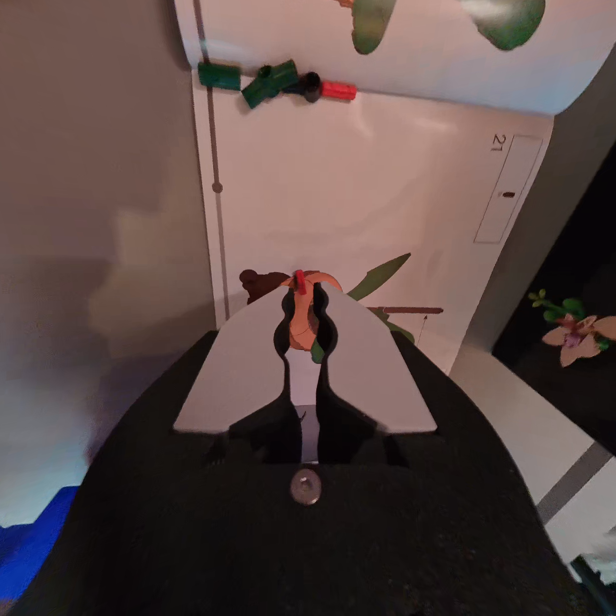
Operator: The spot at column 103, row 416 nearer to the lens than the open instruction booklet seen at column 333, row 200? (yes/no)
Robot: no
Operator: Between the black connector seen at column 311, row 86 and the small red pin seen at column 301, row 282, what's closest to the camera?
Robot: the black connector
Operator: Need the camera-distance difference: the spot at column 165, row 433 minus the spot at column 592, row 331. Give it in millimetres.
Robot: roughly -79 millimetres
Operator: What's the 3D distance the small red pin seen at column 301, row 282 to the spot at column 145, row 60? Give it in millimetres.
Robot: roughly 117 millimetres
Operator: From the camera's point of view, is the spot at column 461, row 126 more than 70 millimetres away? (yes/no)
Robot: yes
